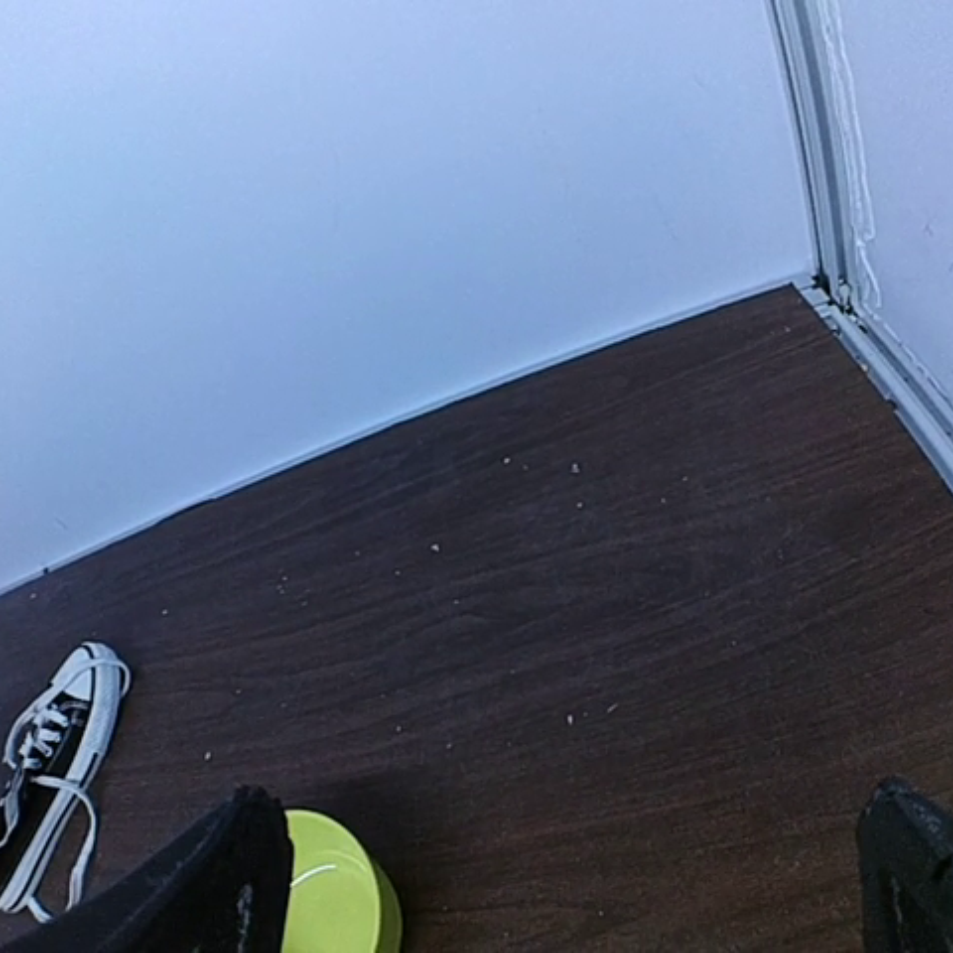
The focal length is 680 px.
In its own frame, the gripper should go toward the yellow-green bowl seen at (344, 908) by 11 cm left and 23 cm down.
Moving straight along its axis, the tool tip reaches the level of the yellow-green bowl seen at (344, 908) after 11 cm.
